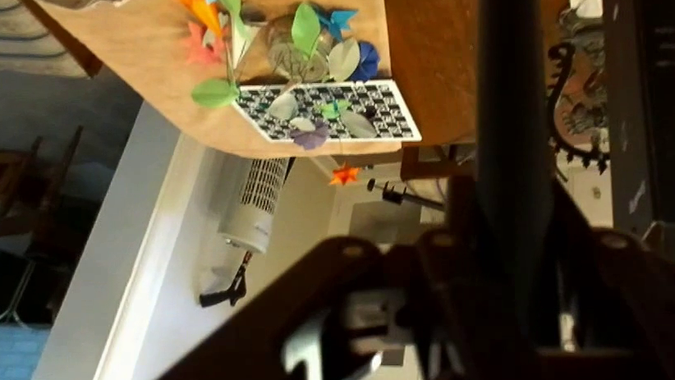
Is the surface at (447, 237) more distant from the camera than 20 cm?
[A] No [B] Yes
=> [A]
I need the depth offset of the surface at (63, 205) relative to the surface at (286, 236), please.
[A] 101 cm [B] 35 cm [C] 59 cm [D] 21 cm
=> [A]
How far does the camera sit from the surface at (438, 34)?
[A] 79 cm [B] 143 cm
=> [A]
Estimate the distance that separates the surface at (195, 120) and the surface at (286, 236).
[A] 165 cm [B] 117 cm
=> [B]
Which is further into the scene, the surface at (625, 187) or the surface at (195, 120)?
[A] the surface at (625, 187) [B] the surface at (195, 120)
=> [B]
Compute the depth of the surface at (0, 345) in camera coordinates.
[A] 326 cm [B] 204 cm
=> [A]
